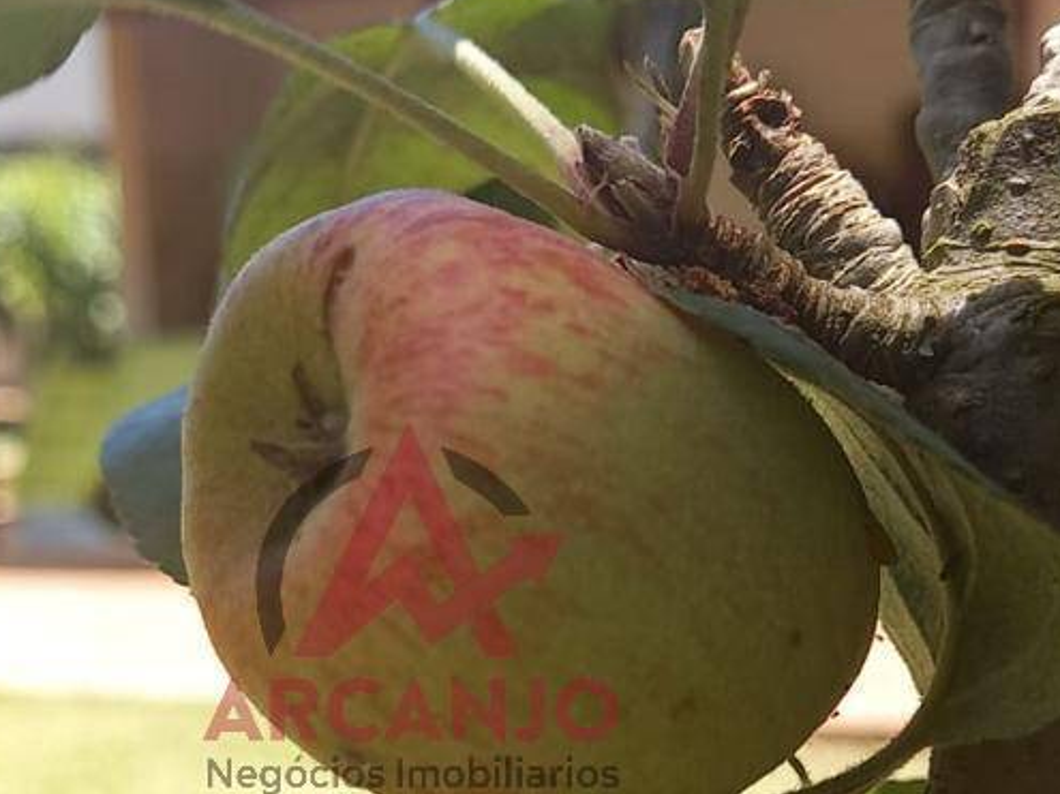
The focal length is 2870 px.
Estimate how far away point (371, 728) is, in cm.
25.9
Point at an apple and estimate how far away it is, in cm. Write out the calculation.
Pixel: (512, 529)
Edge pixels: (210, 332), (814, 728)
Apparent size = √((814 − 210)² + (728 − 332)²) = 722 px
True size ≈ 6.4 cm
Distance = focal length × true size ÷ apparent size = 2870 × 6.4 ÷ 722 = 25.4 cm
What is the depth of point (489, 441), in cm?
25.0
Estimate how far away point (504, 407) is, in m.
0.250
